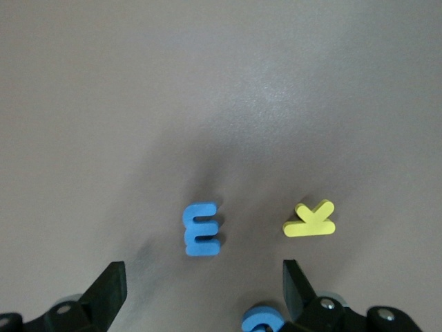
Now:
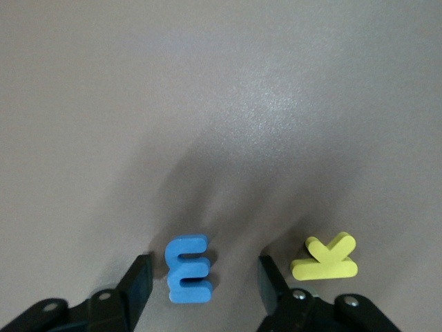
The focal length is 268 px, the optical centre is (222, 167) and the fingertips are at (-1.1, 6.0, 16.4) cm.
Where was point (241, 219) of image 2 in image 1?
[244, 189]
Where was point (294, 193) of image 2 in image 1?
[287, 168]
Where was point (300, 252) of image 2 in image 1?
[290, 215]
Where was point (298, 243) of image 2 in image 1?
[289, 208]
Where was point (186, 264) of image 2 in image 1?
[199, 224]
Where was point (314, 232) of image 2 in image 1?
[302, 199]
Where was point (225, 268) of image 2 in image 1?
[231, 228]
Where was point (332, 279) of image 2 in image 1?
[315, 236]
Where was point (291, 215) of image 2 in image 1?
[284, 186]
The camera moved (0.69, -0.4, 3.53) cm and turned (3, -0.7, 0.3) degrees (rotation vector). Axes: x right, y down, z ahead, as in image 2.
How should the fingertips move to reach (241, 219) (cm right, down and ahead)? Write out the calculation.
Match in image 1: (244, 189)
Lens distortion: small
Without the rotation = (244, 189) rotated by (-3, 0.7, -0.3) degrees = (248, 203)
Parallax in y = 203 - 219 = -16 px
Pixels from centre = 203 - 167 = 36 px
Depth = (focal length × move down - pixels from centre × move ahead) / parallax = (268 × (-0.4) - 36 × 3.53) / (-16) = (-107.2 - 127.08) / (-16) = -234.28 / (-16) = 14.6 cm
Right of the camera = (x - centre x) × depth / focal length = (241 - 222) × 14.6 / 268 = 1.0 cm
Down from the camera = (y - centre y) × depth / focal length = (219 - 167) × 14.6 / 268 = 2.8 cm
Offset = (right, down, depth) - fingertips = (1.0, 2.8, 14.6) - (-1.1, 6.0, 16.4) = (2.1, -3.2, -1.8) cm
Between the fingers? no
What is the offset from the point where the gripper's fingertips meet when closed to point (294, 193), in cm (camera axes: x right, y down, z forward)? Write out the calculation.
Match in image 1: (287, 168)
Lens distortion: small
Without the rotation = (287, 168) rotated by (-3, 0.7, -0.3) degrees = (291, 182)
Parallax in y = 182 - 193 = -11 px
Pixels from centre = 182 - 167 = 15 px
Depth = (focal length × move down - pixels from centre × move ahead) / parallax = (268 × (-0.4) - 15 × 3.53) / (-11) = (-107.2 - 52.95) / (-11) = -160.15 / (-11) = 14.6 cm
Right of the camera = (x - centre x) × depth / focal length = (294 - 222) × 14.6 / 268 = 3.9 cm
Down from the camera = (y - centre y) × depth / focal length = (193 - 167) × 14.6 / 268 = 1.4 cm
Offset = (right, down, depth) - fingertips = (3.9, 1.4, 14.6) - (-1.1, 6.0, 16.4) = (5.0, -4.6, -1.8) cm
Between the fingers? no
